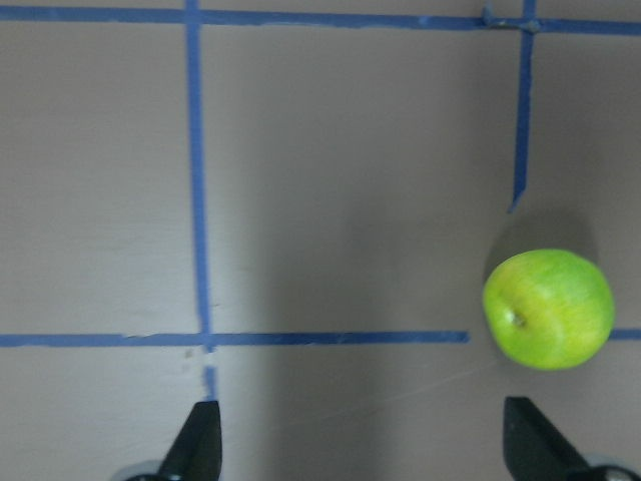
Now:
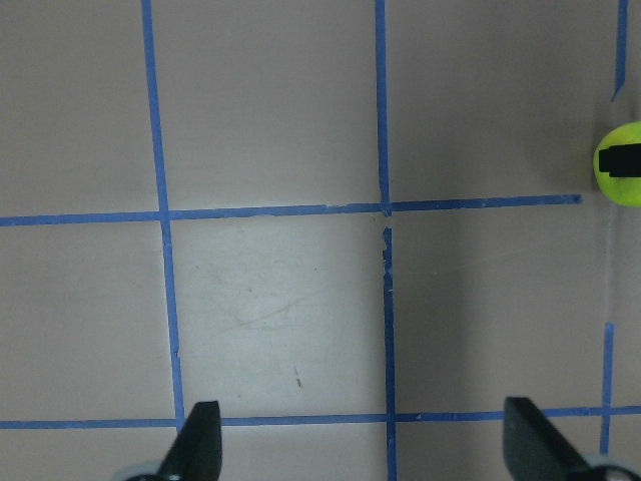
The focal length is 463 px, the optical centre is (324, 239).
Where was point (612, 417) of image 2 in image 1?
out of view
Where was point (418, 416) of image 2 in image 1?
out of view
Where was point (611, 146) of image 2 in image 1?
moved
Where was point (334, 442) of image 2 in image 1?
out of view
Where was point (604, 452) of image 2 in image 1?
out of view
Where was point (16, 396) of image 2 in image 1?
out of view
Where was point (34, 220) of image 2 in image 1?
out of view
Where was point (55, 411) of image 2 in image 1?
out of view
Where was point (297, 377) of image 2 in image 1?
hidden
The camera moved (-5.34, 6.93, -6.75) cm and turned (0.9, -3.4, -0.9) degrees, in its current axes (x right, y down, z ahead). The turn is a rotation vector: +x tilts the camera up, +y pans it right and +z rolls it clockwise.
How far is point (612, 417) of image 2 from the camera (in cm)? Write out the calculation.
In image 1: out of view, so can't triangulate
Depth by eye ~ 51.3 cm
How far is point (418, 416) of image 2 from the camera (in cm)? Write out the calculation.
In image 1: out of view, so can't triangulate
Depth by eye ~ 51.6 cm
